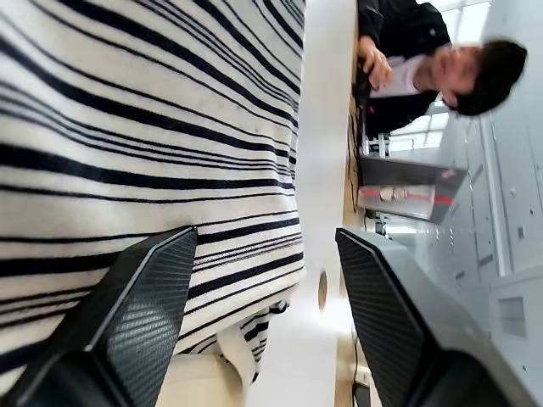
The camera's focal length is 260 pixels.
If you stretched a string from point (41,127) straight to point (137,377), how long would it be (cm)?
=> about 6.4 cm
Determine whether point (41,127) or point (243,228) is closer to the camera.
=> point (41,127)
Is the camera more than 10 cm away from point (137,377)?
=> no
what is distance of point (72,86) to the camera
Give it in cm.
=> about 7.0 cm
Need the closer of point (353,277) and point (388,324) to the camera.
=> point (388,324)
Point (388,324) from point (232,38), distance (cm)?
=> about 13.2 cm
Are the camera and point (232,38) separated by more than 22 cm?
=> no
